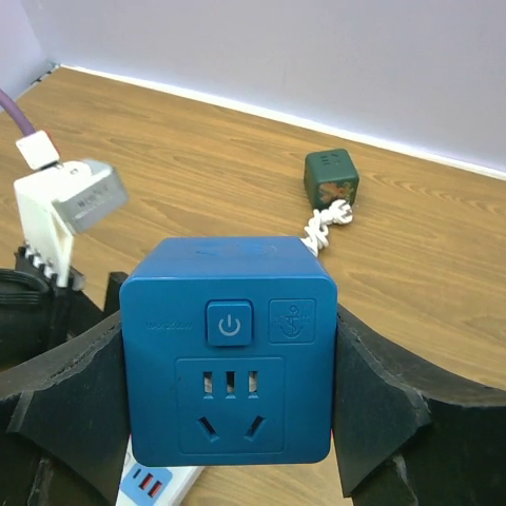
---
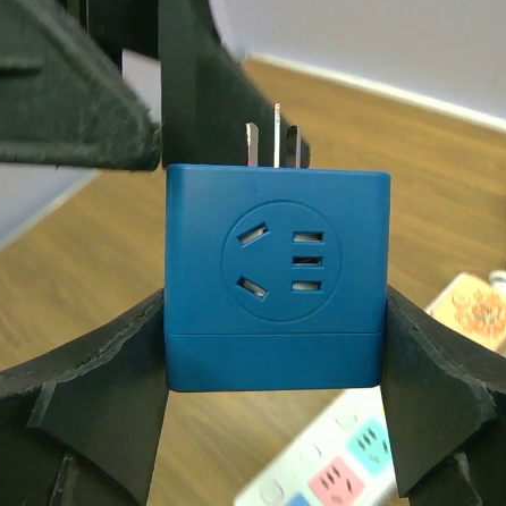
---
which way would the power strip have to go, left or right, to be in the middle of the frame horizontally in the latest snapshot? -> left
